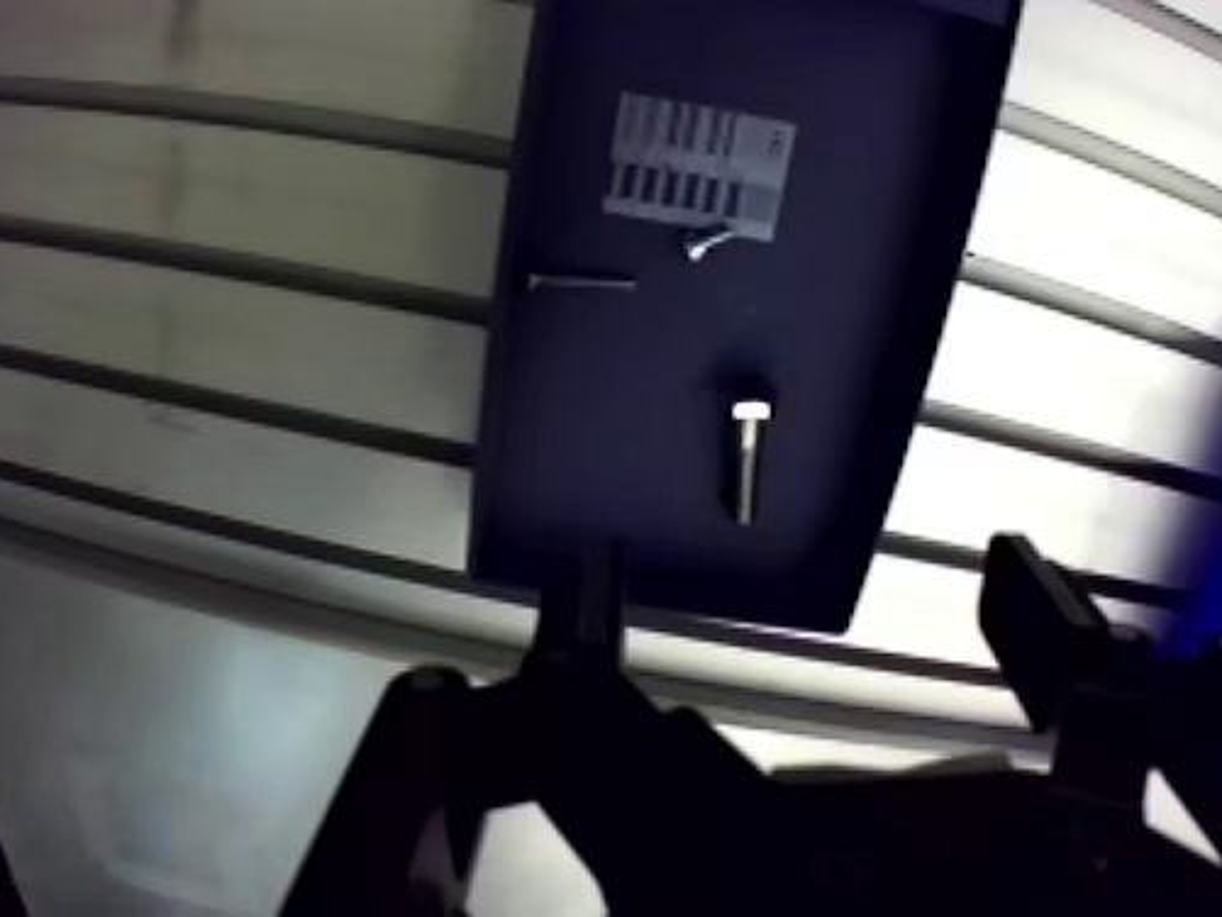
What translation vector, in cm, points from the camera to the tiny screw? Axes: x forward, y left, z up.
(26.3, -1.9, 6.5)
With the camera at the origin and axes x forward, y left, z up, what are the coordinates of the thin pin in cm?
(26.8, 1.8, 5.4)
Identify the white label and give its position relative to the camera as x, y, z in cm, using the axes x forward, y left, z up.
(25.7, -1.6, 8.7)
